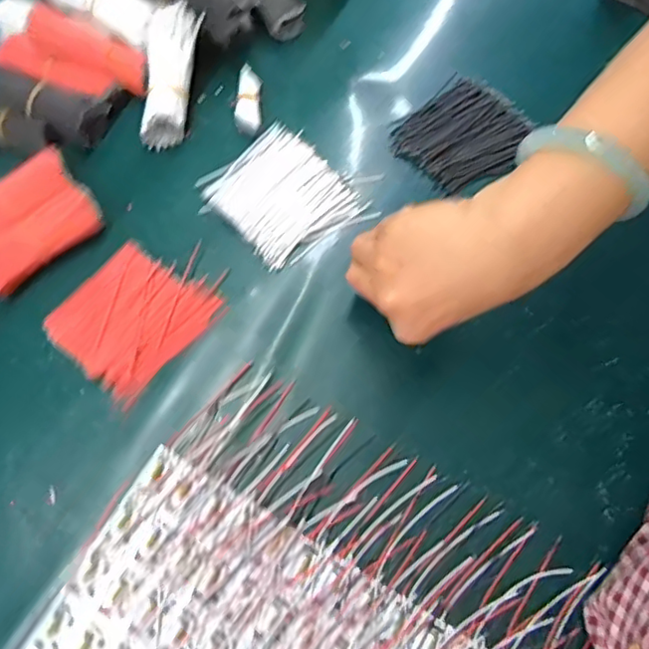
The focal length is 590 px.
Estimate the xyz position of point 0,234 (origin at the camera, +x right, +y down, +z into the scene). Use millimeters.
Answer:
(-221, -61, 404)

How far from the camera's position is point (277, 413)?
40.1 centimetres

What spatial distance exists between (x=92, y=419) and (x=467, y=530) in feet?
0.854

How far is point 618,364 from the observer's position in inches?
16.68

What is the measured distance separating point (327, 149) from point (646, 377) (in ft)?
0.960

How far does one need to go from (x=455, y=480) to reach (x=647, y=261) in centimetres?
22.8

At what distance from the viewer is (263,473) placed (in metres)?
0.395

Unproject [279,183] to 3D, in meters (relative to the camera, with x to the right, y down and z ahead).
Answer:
(-0.034, -0.107, 0.449)

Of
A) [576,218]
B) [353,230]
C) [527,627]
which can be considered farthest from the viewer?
[353,230]

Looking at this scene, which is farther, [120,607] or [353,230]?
[353,230]

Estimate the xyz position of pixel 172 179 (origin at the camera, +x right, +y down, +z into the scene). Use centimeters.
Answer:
(-11.9, -11.3, 46.4)

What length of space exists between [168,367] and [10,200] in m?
0.159

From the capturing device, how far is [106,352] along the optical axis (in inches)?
16.27

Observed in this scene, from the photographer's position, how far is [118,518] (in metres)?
0.383

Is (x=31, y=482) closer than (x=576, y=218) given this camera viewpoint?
No

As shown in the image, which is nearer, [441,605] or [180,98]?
[441,605]

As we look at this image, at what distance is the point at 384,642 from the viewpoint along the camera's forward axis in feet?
1.209

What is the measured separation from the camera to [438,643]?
1.212ft

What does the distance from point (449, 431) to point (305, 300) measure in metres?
0.138

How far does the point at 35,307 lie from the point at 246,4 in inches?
10.90

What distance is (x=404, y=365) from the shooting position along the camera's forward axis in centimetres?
41.6

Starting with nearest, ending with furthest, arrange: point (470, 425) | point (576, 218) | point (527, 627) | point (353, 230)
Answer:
point (576, 218)
point (527, 627)
point (470, 425)
point (353, 230)

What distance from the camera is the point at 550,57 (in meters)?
0.554
